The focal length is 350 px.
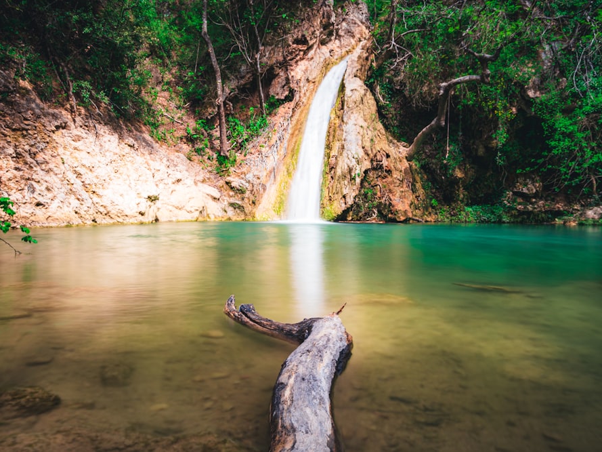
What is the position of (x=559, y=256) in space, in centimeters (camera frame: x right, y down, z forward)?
(477, 56, 641)

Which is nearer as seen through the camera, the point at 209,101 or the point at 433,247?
the point at 433,247

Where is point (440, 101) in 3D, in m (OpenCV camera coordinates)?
(5.73, -5.11, 14.33)

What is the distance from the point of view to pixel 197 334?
260 cm

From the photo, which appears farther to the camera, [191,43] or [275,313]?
[191,43]

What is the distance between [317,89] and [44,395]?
57.1 feet

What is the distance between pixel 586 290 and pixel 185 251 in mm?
6160

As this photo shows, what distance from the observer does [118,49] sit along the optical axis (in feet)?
44.1

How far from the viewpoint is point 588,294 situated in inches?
149

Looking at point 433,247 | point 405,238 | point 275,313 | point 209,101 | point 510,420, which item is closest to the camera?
point 510,420

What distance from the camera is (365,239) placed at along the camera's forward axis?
882 cm

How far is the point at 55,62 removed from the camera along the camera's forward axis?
40.8ft

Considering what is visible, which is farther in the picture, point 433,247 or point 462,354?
point 433,247

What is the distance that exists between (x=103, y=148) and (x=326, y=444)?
1345cm

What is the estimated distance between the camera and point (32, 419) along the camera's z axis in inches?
60.6

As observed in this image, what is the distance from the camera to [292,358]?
6.30 ft

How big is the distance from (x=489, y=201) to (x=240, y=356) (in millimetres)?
16075

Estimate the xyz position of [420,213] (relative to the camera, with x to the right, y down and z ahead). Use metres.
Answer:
(5.07, -0.55, 14.78)

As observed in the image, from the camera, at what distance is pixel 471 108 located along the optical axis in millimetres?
14883

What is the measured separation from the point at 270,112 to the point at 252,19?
494 cm

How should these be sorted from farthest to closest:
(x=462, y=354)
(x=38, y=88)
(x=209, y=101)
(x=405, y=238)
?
(x=209, y=101) > (x=38, y=88) > (x=405, y=238) > (x=462, y=354)

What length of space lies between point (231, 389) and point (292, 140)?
15.1m

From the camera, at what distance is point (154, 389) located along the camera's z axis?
182 cm
